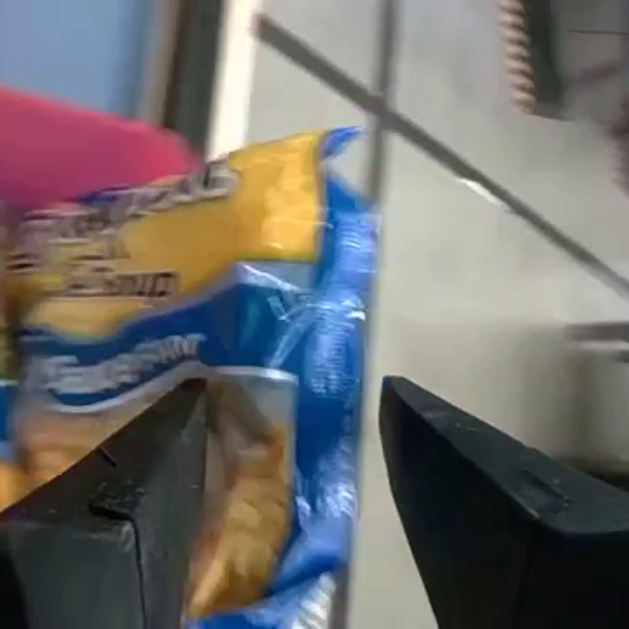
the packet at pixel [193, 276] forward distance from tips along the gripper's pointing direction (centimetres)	1.6
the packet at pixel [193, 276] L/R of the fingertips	left
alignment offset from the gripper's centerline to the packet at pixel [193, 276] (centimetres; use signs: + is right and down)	-2.3, -2.1
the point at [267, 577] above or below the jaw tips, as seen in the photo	below
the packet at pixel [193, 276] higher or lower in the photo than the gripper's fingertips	higher
